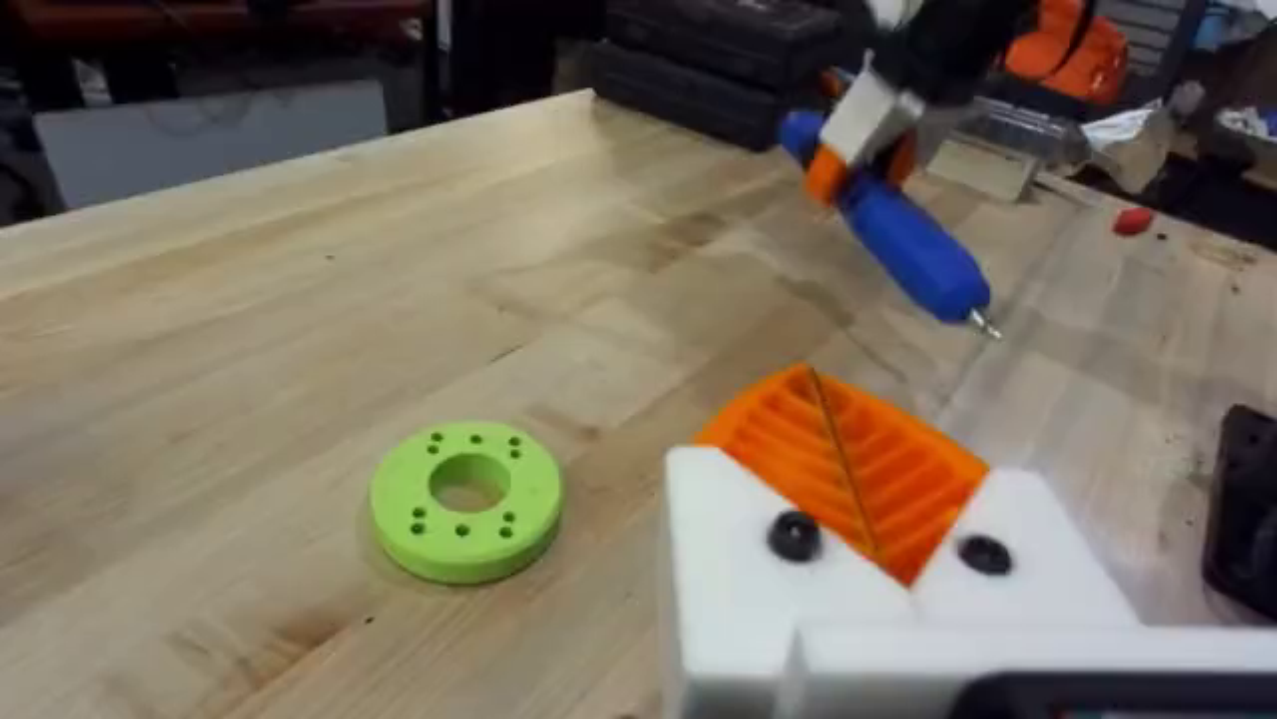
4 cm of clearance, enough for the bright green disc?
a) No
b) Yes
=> a) No
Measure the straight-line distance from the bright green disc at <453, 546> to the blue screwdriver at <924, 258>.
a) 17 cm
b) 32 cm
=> b) 32 cm
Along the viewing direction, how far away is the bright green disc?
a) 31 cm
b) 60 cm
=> a) 31 cm
